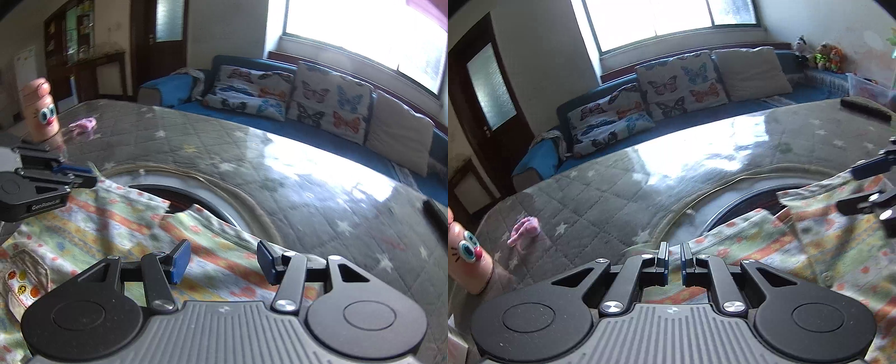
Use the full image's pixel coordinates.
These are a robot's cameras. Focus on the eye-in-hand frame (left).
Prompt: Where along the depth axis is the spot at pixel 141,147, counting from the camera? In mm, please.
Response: Close to 328 mm.

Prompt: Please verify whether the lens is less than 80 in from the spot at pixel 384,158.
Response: yes

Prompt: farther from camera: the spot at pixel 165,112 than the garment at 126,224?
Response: yes

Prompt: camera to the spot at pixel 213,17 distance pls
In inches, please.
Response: Around 54.3 in.

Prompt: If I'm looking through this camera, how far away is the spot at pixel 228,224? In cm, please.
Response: About 21.9 cm.

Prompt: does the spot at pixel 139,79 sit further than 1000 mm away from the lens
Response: yes

